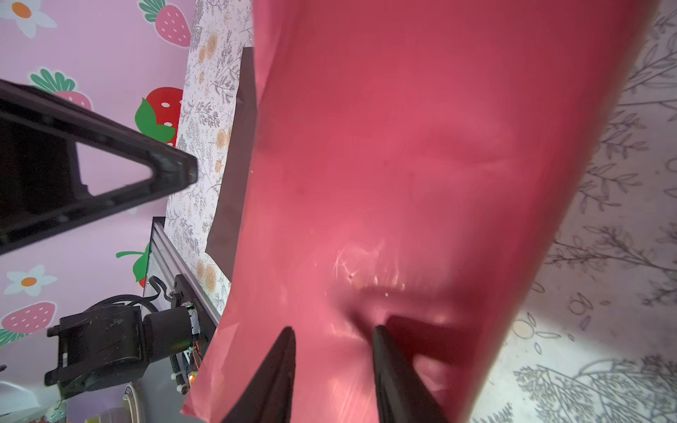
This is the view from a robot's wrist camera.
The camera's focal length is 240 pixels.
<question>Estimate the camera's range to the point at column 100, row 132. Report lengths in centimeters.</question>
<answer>9.9 centimeters.</answer>
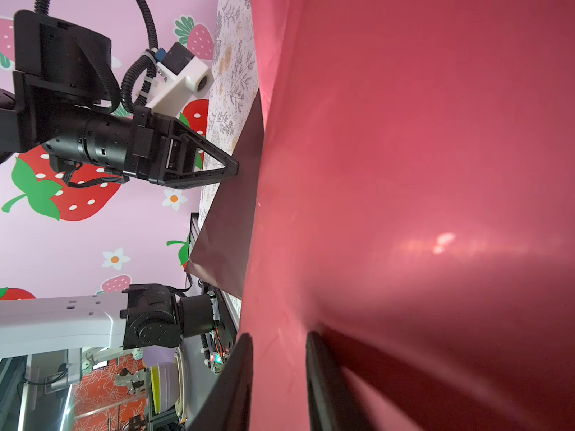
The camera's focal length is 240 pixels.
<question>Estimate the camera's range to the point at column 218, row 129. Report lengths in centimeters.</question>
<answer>47.4 centimeters.</answer>
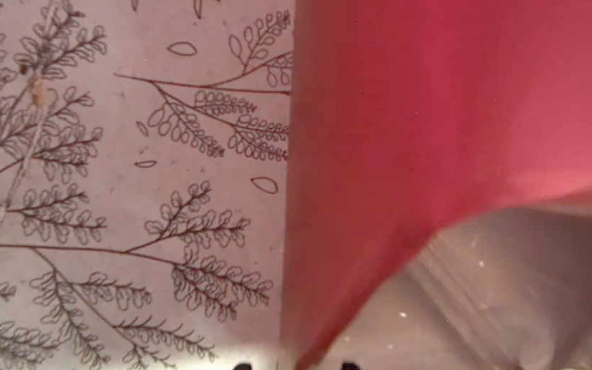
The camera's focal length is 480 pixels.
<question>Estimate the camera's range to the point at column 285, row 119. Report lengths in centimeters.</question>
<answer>12.0 centimeters.</answer>
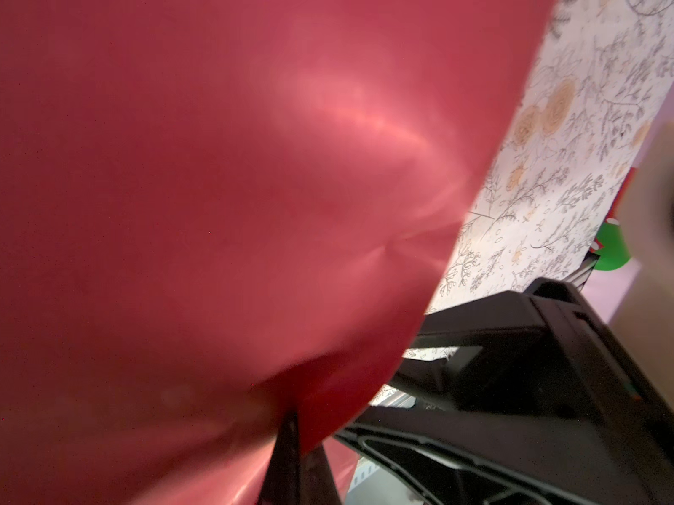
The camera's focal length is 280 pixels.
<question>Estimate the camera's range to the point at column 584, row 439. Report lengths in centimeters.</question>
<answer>8.5 centimeters.</answer>
